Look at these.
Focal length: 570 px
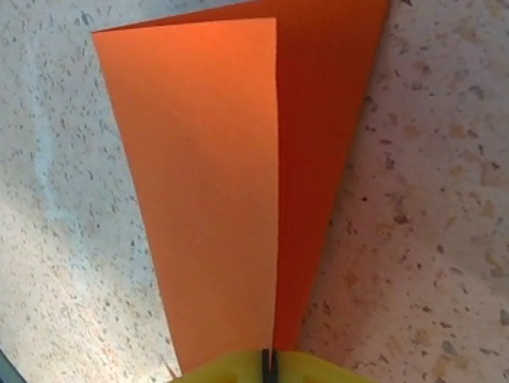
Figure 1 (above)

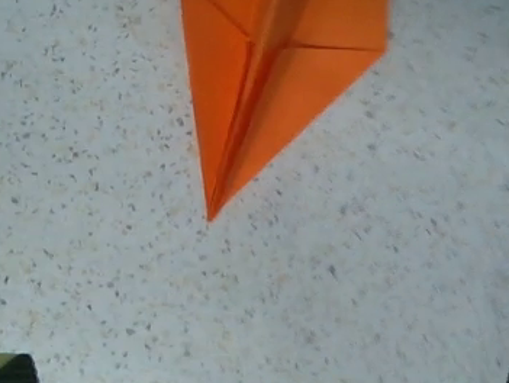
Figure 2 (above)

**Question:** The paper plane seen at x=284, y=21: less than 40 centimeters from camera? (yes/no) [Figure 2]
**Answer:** Yes

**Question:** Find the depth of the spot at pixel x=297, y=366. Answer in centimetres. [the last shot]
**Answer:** 29.8 centimeters

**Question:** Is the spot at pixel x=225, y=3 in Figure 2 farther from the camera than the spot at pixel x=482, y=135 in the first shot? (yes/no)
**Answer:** Yes

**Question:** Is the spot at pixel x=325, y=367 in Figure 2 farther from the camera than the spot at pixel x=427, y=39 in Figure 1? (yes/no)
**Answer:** Yes

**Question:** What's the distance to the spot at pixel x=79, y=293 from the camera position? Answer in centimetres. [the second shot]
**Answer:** 30.3 centimeters

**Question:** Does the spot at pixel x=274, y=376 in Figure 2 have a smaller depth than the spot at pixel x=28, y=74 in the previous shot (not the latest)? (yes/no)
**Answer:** No

